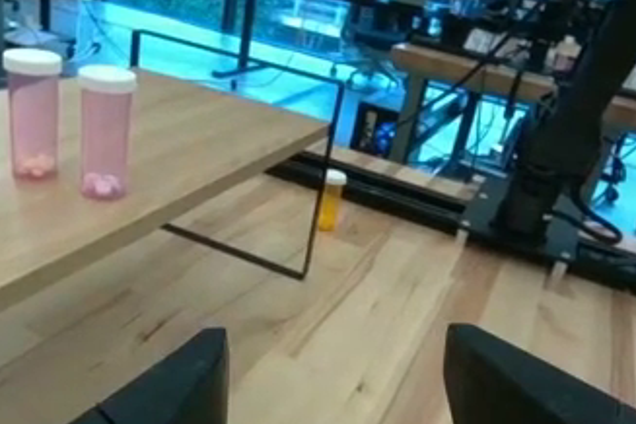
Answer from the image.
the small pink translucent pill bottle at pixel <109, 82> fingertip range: 22.4 cm
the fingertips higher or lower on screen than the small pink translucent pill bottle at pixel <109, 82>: lower
